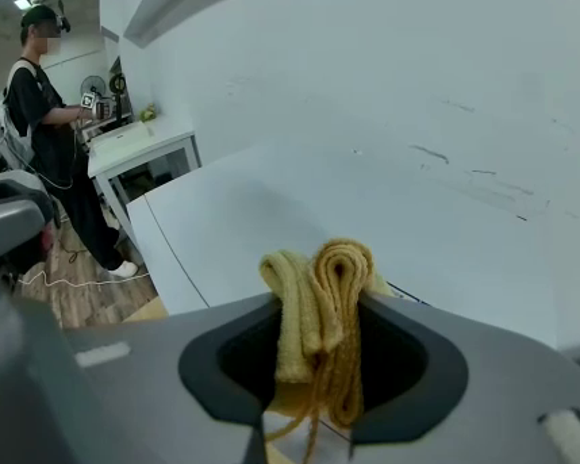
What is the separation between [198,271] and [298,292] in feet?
0.389

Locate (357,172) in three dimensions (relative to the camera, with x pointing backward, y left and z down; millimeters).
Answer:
(-257, -91, -80)

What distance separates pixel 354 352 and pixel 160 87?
75.37 inches

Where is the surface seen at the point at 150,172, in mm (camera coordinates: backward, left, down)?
(-2147, 1643, -623)

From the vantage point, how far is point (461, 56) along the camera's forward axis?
0.554 ft

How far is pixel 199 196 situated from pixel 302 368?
0.730 ft

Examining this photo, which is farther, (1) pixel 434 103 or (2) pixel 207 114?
(2) pixel 207 114

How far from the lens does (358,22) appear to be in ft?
0.799

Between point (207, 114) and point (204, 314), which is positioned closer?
point (204, 314)

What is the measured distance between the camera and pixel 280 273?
0.318 feet

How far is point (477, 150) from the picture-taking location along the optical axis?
9.22 inches

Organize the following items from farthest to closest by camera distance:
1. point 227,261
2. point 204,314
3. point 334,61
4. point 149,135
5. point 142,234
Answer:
point 149,135 → point 334,61 → point 142,234 → point 227,261 → point 204,314

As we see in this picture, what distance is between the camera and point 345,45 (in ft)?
0.952

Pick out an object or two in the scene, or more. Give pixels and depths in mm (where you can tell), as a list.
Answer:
- white desk [141,153]: 943 mm
- person [46,150]
- cloth [321,314]: 87 mm

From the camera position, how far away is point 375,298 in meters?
0.086

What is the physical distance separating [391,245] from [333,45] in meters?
0.420

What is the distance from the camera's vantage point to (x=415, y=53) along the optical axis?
0.216m

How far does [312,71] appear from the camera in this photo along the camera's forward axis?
0.375 meters
